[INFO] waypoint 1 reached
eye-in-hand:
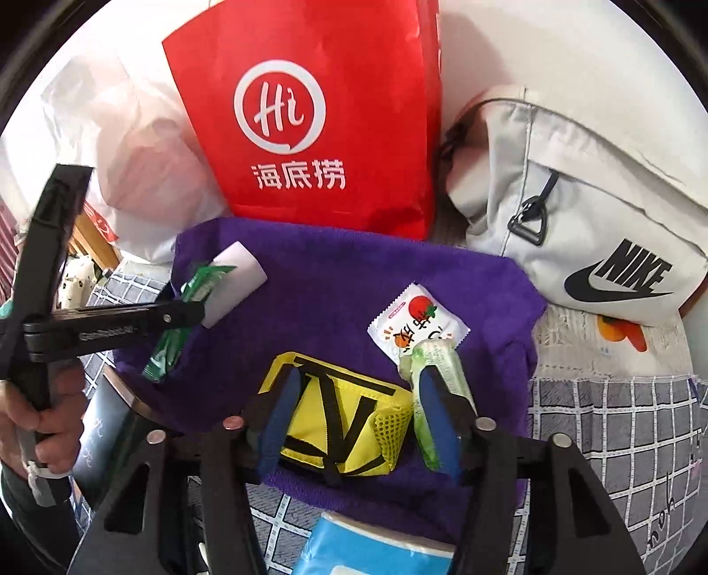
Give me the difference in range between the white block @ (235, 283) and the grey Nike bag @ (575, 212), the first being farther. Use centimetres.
Close to 8.1 cm.

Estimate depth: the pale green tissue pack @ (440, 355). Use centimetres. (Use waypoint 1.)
Close to 14.2 cm.

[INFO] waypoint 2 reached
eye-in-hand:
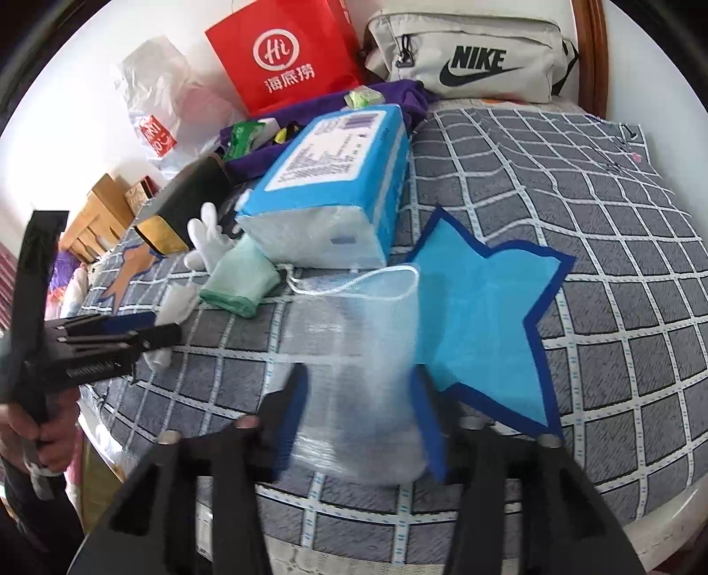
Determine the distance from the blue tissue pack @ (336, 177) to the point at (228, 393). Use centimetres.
That's roughly 14.8 cm.

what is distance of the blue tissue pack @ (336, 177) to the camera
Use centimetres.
Somewhere near 14.6 cm.

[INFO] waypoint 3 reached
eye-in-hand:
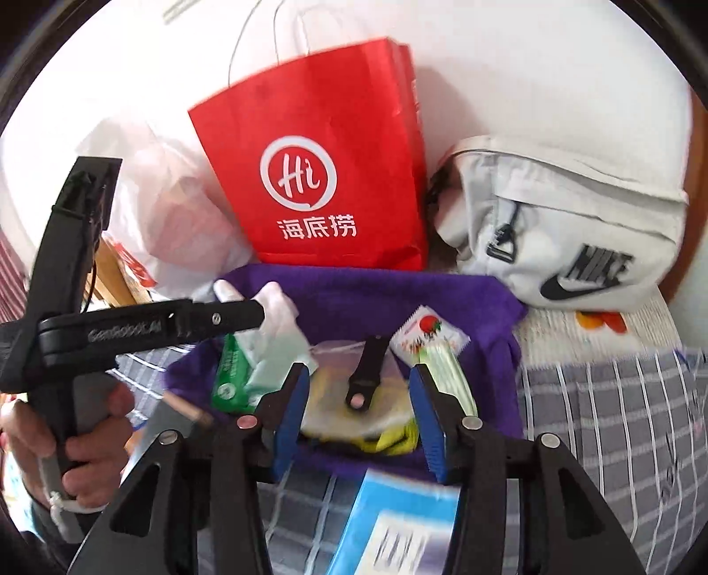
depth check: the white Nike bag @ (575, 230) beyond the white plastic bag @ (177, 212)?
No.

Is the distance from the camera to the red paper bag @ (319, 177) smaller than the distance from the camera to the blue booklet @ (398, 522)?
No.

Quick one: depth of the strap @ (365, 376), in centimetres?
Around 23.9 cm.

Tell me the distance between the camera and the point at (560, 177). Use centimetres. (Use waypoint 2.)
That's 17.3 cm.

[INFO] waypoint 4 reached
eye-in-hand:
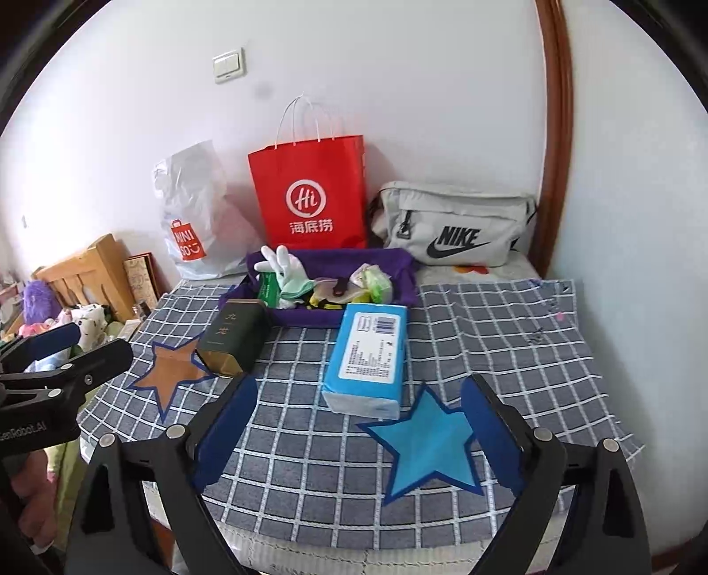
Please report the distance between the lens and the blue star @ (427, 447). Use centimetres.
It's roughly 28.2 cm from the lens.

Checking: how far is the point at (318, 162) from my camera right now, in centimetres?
Roughly 48.8 cm.

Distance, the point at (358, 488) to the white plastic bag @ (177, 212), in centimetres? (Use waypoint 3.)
It's about 37.2 cm.

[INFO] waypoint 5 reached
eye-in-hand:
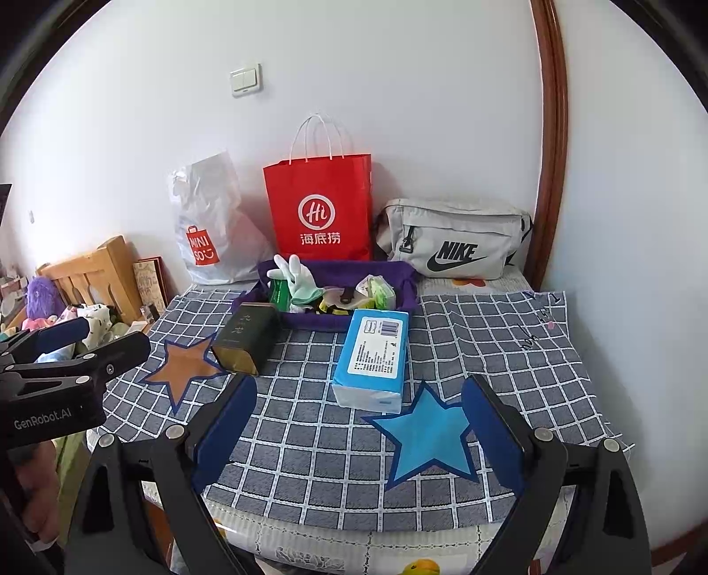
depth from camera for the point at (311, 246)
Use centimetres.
About 64.1 cm from the camera.

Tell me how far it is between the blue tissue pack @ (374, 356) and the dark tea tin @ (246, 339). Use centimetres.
I get 20.0 cm.

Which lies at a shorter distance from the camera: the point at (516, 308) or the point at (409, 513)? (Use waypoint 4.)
The point at (409, 513) is nearer.

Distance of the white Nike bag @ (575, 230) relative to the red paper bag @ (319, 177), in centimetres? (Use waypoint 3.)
My estimate is 25.8 cm.

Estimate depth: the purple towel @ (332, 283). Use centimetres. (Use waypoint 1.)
Depth: 24.9 cm.

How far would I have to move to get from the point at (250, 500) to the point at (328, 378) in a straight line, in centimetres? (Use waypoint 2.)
The distance is about 9.4 cm.

